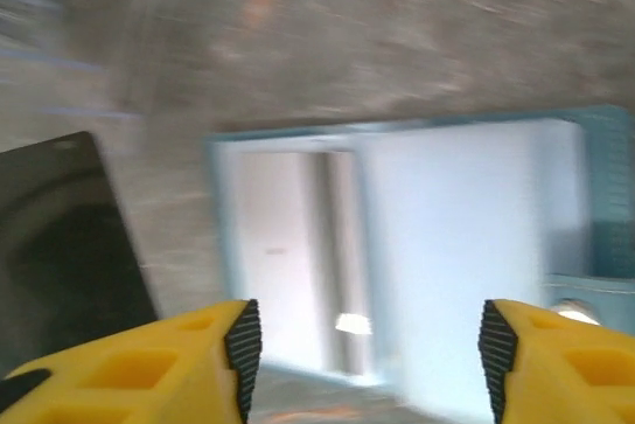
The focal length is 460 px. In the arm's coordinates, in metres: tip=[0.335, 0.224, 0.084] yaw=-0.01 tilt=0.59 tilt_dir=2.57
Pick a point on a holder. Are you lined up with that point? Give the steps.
Holder: at (458, 245)
Where the gripper would land: (461, 235)
Offset right in the image ≈ -0.001 m
Offset up in the image ≈ -0.003 m
Image right, in the arm's axes = (cos(yaw), sin(yaw)) = (cos(-0.01), sin(-0.01)) = (1.000, -0.010)
Image up, in the arm's axes = (-sin(yaw), cos(yaw)) = (0.010, 1.000)
Move = offset right × image right + offset up × image up = -0.001 × (1.000, -0.010) + (-0.003) × (0.010, 1.000) = (-0.001, -0.003) m
Goal = tip + move = (0.335, 0.224) + (-0.001, -0.003) = (0.334, 0.221) m
Distance to move = √((-0.001)² + (-0.003)²) = 0.003 m
Lined up (within 0.02 m)? 0.003 < 0.02, so yes
